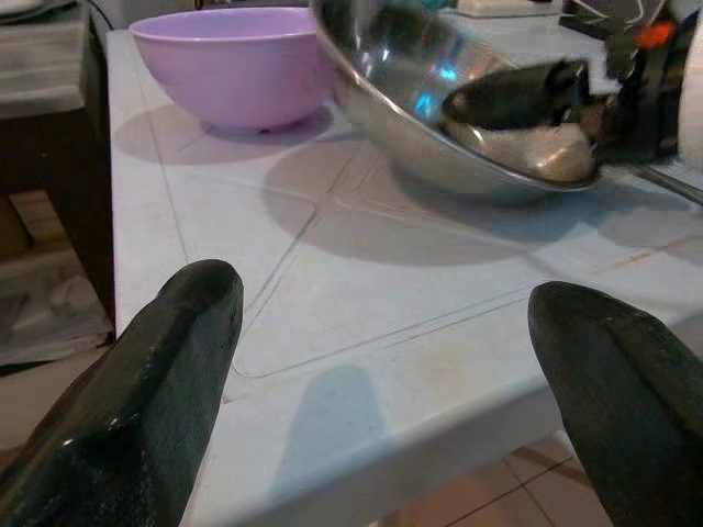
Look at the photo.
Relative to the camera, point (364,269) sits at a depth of 17.9 cm.
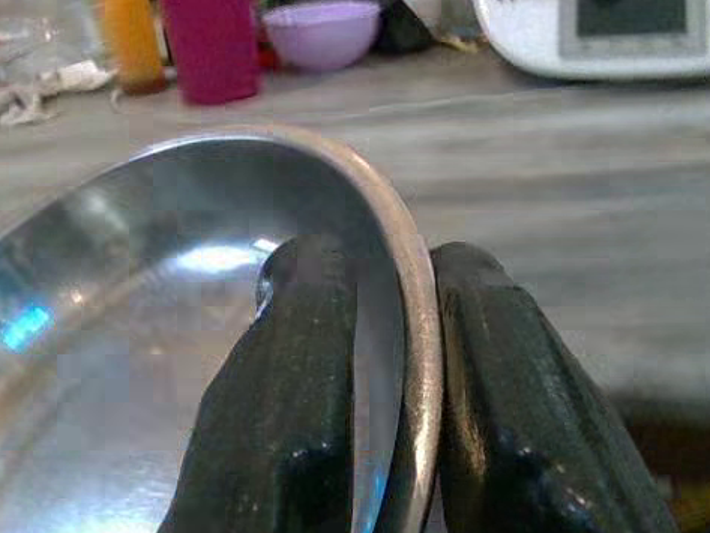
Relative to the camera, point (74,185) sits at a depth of 18.1 cm.
